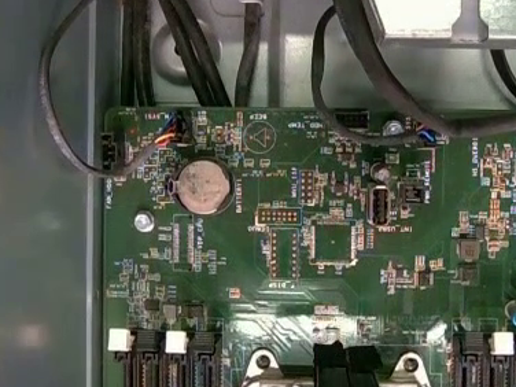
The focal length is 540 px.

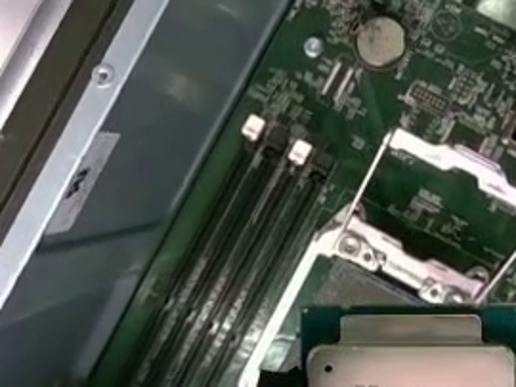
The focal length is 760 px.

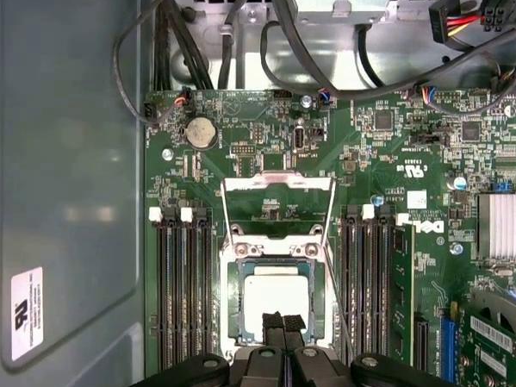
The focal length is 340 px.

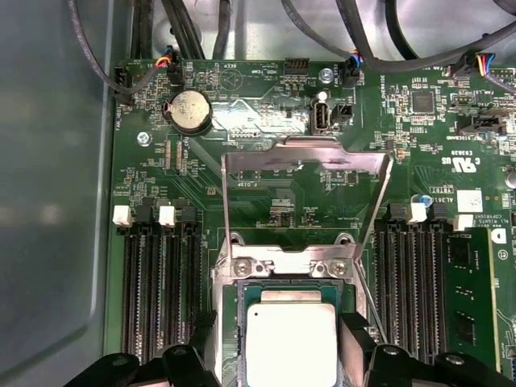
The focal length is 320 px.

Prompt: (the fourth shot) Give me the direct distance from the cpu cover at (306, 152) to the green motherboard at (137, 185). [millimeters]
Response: 95 mm.

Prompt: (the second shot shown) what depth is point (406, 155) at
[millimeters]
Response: 301 mm.

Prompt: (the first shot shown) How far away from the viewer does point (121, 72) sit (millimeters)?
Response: 225 mm.

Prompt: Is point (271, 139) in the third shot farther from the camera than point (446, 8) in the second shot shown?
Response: No.

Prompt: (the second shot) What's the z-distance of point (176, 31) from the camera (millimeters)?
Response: 210 mm.

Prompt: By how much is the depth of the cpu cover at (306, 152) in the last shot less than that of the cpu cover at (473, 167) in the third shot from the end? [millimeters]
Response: 186 mm.

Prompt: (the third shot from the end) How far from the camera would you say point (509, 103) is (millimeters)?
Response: 293 mm.

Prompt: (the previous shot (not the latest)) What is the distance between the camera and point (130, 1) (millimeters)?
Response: 216 mm.

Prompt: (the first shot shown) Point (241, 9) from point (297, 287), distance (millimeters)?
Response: 114 mm.

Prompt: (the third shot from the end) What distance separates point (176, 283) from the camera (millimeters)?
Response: 316 mm.

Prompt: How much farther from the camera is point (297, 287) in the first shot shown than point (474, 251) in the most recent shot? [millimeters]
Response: 72 mm.

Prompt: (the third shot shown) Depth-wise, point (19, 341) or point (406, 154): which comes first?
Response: Point (19, 341).

